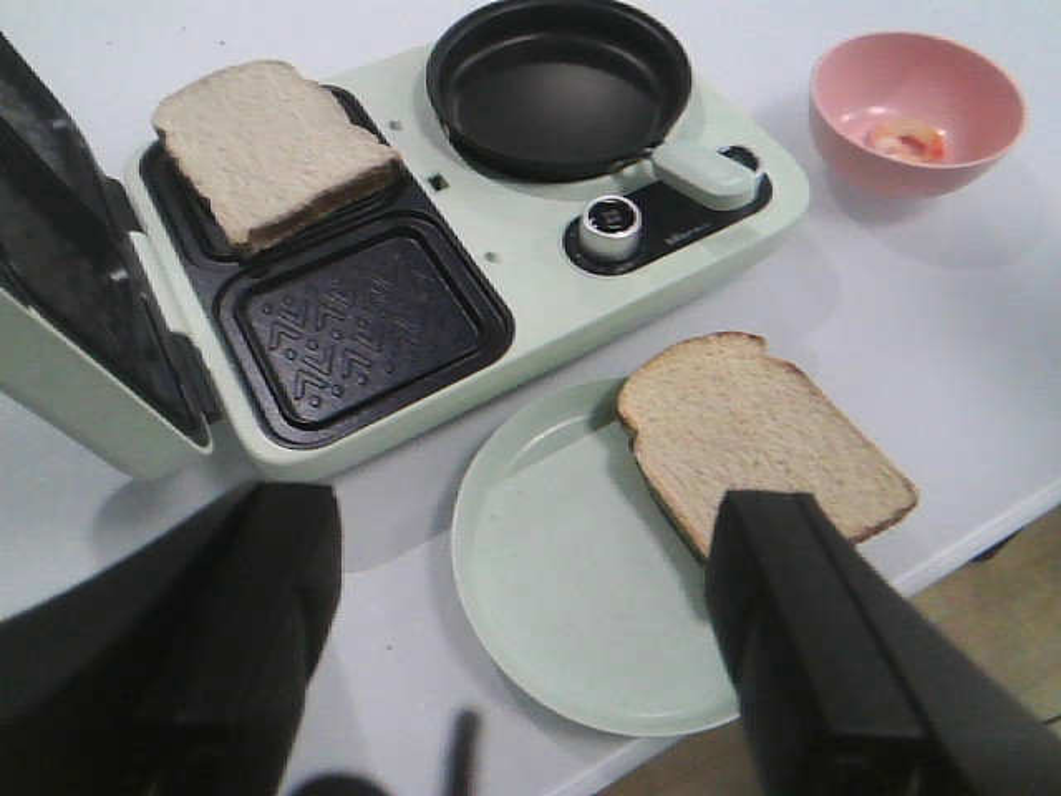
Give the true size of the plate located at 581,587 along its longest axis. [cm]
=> 16.5 centimeters
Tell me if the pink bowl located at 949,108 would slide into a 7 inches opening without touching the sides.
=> yes
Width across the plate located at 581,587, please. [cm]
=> 11.4 centimeters
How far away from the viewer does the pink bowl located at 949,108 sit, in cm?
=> 56.6 centimeters
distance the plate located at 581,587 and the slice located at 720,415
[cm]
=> 11.4 centimeters
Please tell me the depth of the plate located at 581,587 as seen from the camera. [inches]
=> 15.8 inches
